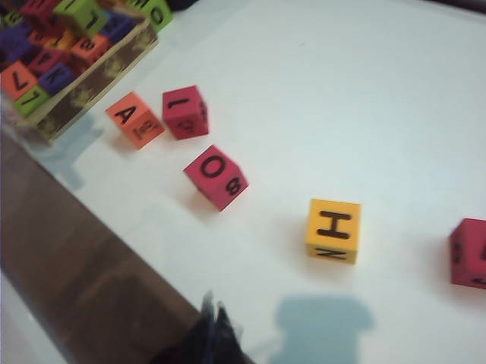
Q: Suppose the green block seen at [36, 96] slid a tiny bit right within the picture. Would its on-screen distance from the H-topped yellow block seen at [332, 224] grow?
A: No
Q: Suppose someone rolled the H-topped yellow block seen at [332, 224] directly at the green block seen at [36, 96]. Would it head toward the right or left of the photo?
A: Left
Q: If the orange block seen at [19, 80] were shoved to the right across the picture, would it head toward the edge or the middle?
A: The middle
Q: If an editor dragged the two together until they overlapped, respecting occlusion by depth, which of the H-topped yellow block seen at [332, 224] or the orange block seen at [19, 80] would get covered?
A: The orange block
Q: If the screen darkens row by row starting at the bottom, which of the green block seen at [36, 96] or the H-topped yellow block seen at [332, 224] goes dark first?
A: The H-topped yellow block
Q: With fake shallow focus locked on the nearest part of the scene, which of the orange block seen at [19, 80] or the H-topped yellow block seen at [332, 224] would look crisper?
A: The H-topped yellow block
